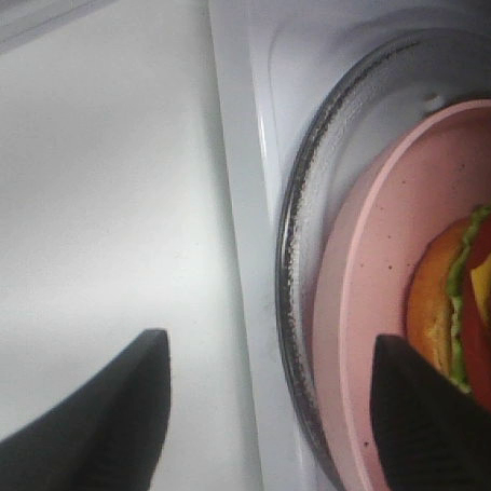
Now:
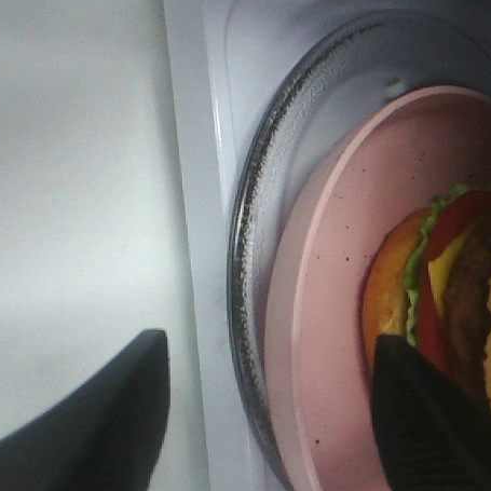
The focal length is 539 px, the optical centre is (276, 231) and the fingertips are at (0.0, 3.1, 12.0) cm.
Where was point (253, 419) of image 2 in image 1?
[303, 420]
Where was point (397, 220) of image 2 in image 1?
[439, 229]
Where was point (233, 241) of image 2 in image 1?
[280, 250]
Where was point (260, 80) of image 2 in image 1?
[303, 100]
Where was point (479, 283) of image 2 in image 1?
out of view
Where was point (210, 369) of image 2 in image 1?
[261, 371]
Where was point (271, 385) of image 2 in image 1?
[320, 386]
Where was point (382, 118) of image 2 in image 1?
[421, 131]
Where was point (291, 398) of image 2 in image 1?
[340, 398]
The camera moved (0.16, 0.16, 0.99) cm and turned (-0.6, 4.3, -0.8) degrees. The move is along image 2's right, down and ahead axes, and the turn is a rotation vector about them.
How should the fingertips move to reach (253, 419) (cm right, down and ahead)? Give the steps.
In image 1: (303, 420)
Lens distortion: small
With the camera's turn undone = (303, 420) rotated by (0.6, -4.3, 0.8) degrees = (260, 414)
Disparity in x = 260 - 253 = 7 px, too small to triangulate
Depth: about 19.3 cm
Right of the camera = (x - centre x) * depth / focal length = (253 - 276) * 19.3 / 539 = -0.8 cm
Down from the camera = (y - centre y) * depth / focal length = (419 - 231) * 19.3 / 539 = 6.7 cm
Offset = (right, down, depth) - fingertips = (-0.8, 6.7, 19.3) - (0.0, 3.1, 12.0) = (-0.8, 3.6, 7.3) cm
If I closed now, would that point be between the fingertips? no
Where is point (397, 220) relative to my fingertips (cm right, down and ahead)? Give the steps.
In image 1: (439, 229)
Lens distortion: small
With the camera's turn undone = (439, 229) rotated by (0.6, -4.3, 0.8) degrees = (396, 225)
Disparity in y = 225 - 220 = 5 px, too small to triangulate
Depth: about 22.7 cm
Right of the camera = (x - centre x) * depth / focal length = (397 - 276) * 22.7 / 539 = 5.1 cm
Down from the camera = (y - centre y) * depth / focal length = (220 - 231) * 22.7 / 539 = -0.5 cm
Offset = (right, down, depth) - fingertips = (5.1, -0.5, 22.7) - (0.0, 3.1, 12.0) = (5.1, -3.6, 10.7) cm
If I closed now, would that point be between the fingertips? no
